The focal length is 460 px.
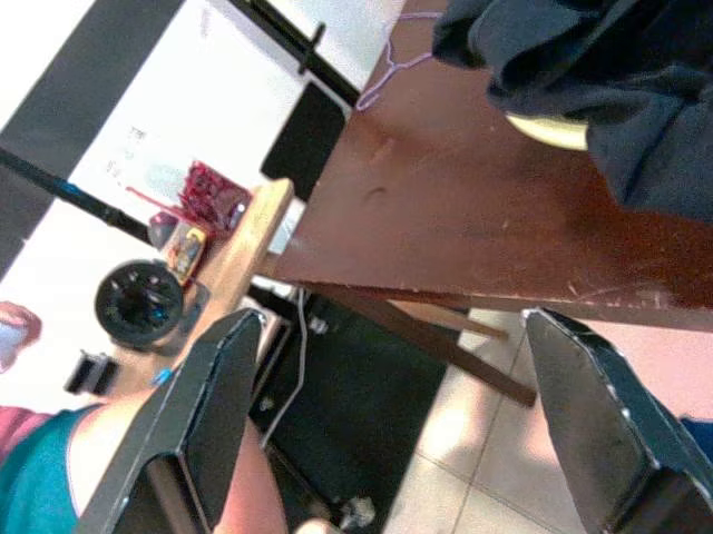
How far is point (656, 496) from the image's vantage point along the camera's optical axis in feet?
0.215

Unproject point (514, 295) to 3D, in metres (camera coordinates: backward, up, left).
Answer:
(-0.363, -0.025, -0.125)

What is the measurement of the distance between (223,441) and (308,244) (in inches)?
25.84

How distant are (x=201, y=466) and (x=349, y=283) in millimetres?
502

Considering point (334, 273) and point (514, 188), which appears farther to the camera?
point (334, 273)

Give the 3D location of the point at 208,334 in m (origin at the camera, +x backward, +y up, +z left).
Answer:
(-0.092, -0.014, 0.031)

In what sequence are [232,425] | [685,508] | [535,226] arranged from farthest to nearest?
[535,226], [232,425], [685,508]

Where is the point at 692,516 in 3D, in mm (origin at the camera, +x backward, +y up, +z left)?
(-64, -36, -48)

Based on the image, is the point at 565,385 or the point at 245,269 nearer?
the point at 565,385

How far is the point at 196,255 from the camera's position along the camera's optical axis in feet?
3.573

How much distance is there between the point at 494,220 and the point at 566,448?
346mm

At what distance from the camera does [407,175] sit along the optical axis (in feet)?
1.903

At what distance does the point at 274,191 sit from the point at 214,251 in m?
0.227

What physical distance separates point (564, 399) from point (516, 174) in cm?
36.2

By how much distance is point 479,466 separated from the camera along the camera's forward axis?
1161 millimetres

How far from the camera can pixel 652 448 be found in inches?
2.57

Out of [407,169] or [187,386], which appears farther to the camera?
[407,169]

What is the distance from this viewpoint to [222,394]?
8.2 centimetres

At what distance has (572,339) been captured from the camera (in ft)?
0.286

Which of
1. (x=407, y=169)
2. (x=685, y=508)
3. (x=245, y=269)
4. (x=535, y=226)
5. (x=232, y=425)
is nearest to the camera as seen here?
(x=685, y=508)

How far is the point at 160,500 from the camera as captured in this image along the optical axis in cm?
6.6

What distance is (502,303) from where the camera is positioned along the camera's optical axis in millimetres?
381

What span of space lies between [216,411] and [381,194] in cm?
55.2
